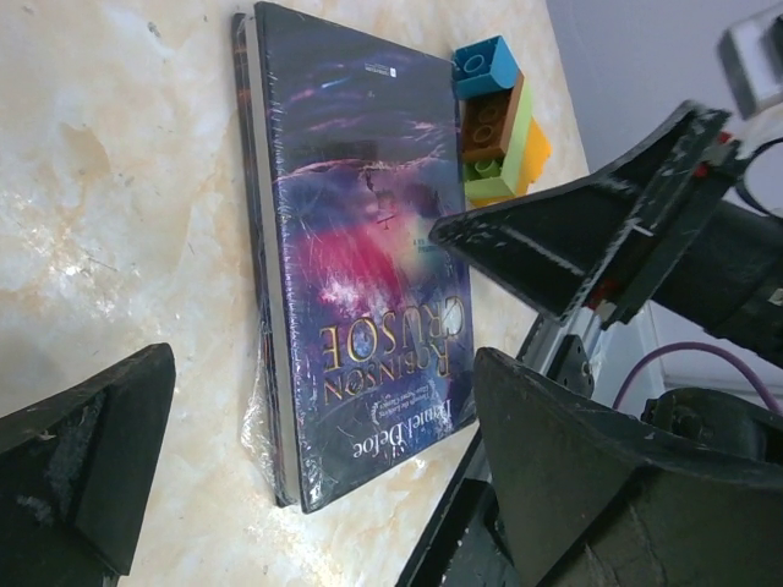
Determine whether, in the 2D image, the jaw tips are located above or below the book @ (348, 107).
below
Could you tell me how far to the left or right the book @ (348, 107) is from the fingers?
1.3 cm right
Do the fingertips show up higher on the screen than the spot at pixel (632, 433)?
yes
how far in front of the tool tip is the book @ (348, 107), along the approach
14.3 cm
